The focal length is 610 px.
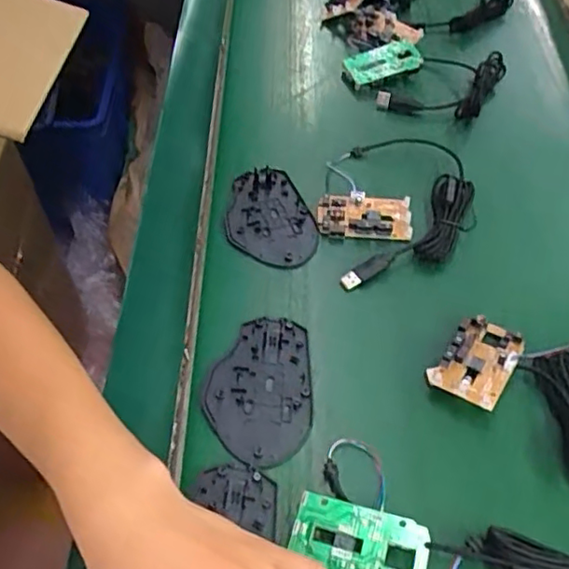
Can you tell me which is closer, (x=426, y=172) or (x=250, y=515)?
(x=250, y=515)

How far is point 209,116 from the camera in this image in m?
0.63

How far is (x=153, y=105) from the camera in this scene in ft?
5.05

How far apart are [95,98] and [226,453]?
147.5 cm

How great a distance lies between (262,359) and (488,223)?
1.038 ft

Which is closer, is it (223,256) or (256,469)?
(256,469)

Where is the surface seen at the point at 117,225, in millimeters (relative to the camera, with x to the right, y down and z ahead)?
(-397, -140, 1436)

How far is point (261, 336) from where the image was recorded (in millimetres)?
452

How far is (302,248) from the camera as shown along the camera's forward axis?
1.667 feet

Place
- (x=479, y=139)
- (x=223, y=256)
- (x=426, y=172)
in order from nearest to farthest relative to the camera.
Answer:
(x=223, y=256) < (x=426, y=172) < (x=479, y=139)

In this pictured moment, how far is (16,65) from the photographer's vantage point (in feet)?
2.69

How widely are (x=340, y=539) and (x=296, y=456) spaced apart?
60 mm

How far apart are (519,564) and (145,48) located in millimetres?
1539

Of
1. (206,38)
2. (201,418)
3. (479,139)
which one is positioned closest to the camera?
(201,418)

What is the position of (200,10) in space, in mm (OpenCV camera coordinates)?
(-105, -342, 756)

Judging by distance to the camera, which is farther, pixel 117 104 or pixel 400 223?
pixel 117 104

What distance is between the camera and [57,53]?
2.735 feet

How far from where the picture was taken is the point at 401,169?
22.60 inches

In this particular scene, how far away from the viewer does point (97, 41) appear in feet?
5.34

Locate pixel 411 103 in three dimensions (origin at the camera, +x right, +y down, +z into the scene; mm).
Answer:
(135, -193, 643)

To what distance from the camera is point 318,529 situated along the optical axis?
360mm

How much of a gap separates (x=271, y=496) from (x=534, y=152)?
473mm

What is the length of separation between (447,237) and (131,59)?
1.36 metres
